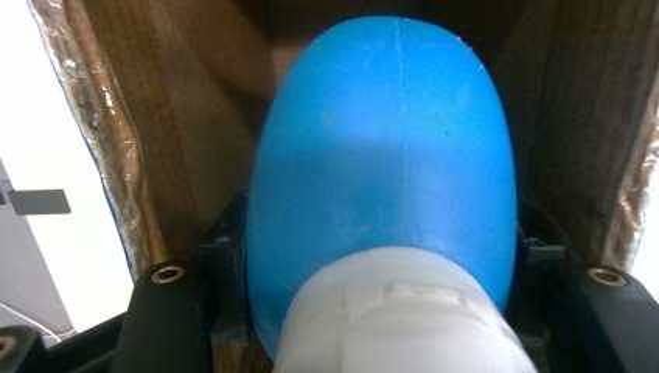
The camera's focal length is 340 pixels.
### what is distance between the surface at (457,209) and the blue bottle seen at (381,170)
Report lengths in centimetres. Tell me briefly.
1.6 cm or so.

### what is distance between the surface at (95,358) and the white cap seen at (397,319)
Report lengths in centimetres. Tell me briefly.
6.0 cm or so.

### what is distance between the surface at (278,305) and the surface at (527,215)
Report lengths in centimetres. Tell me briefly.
6.0 cm or so.

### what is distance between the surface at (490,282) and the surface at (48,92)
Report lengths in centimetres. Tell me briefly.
28.8 cm or so.

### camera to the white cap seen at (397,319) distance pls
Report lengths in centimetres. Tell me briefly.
I'd estimate 4.9 cm.

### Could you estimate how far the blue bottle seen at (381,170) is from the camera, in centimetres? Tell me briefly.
Around 6.1 cm.

